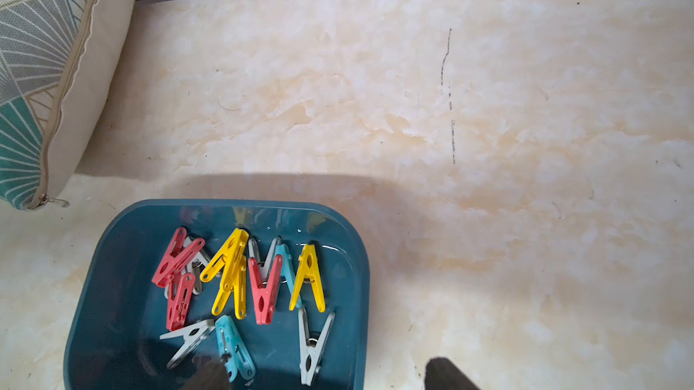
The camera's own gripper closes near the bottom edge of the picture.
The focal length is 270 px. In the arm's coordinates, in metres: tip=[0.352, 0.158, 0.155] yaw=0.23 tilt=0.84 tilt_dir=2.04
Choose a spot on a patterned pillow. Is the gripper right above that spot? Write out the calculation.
Patterned pillow: at (7, 35)
Going straight down, the gripper lands at: (354, 362)
Error right in the image: about -0.309 m
Error up in the image: about 0.257 m
Image right, in the arm's axes = (cos(yaw), sin(yaw)) = (cos(0.23), sin(0.23)) = (0.974, 0.228)
Image up, in the arm's axes = (-sin(yaw), cos(yaw)) = (-0.228, 0.974)
Move = error right * image right + error up * image up = -0.309 * (0.974, 0.228) + 0.257 * (-0.228, 0.974) = (-0.360, 0.180) m
Goal = tip + move = (0.352, 0.158) + (-0.360, 0.180) = (-0.008, 0.338) m
Distance to move = sqrt((-0.360)^2 + 0.180^2) = 0.402 m
Lined up (within 0.02 m)? 0.402 >= 0.02, so no
